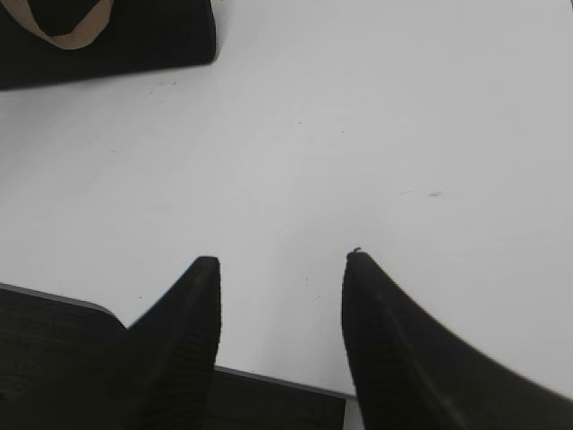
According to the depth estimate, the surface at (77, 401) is 61 mm from the camera.
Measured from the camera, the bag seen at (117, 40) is 434 mm away.
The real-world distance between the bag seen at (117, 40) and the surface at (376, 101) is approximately 267 mm.
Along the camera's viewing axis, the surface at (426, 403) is 60 mm out.
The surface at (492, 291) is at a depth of 352 mm.
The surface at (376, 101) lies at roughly 463 mm from the camera.
